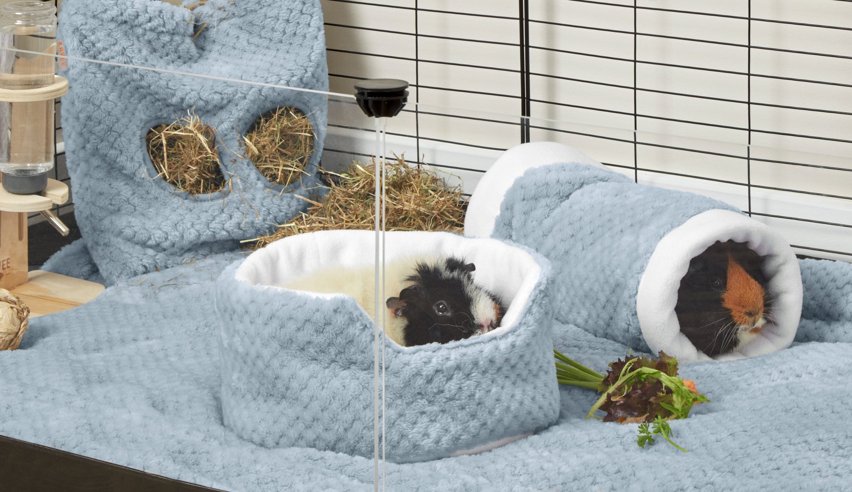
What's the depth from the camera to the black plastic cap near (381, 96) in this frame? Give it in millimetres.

Somewhere near 1161 millimeters.

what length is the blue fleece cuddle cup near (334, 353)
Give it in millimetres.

I'd guess 311 millimeters.

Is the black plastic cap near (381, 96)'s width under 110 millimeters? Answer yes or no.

yes

